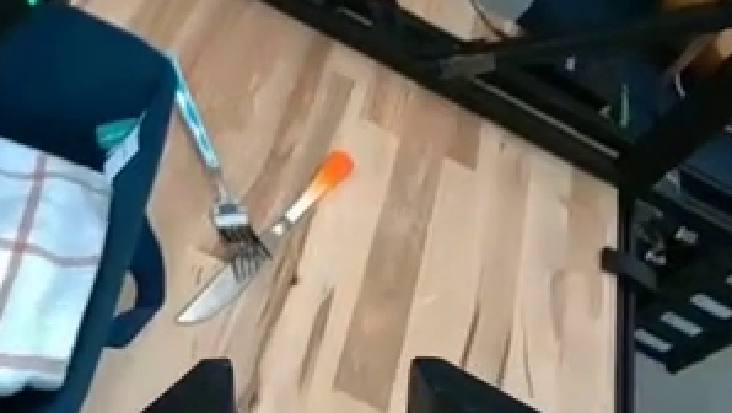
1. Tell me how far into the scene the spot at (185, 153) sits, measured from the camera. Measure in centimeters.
Roughly 66.2 centimeters from the viewpoint.
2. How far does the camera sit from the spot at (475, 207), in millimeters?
About 835 millimeters.
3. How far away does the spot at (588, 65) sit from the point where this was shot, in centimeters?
109.0 centimeters or so.
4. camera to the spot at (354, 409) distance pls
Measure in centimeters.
Estimated at 58.1 centimeters.
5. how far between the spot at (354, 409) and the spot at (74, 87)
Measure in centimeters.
Best guess: 30.1 centimeters.
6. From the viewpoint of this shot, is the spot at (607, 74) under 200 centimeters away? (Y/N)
Y
